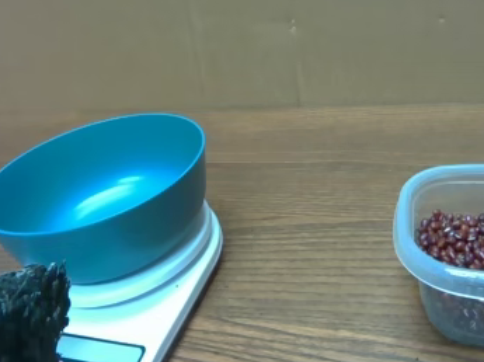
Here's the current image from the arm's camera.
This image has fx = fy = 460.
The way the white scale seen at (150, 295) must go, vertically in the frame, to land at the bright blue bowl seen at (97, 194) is up.
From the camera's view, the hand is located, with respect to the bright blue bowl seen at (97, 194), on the right.
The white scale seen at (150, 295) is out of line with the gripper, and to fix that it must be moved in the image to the right.
